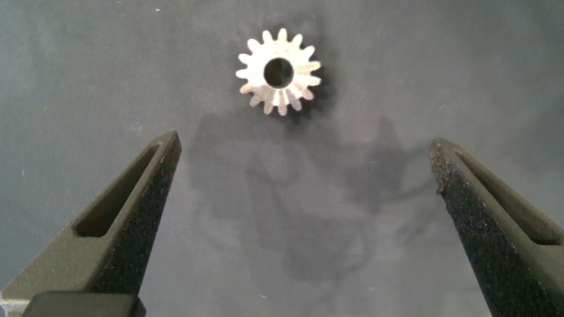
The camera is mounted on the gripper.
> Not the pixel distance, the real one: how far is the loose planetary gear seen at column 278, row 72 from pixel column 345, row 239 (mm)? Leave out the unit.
120
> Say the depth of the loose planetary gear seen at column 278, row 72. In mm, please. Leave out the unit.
169
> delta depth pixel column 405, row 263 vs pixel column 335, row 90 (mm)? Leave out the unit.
39
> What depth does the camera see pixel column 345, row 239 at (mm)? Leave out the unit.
218
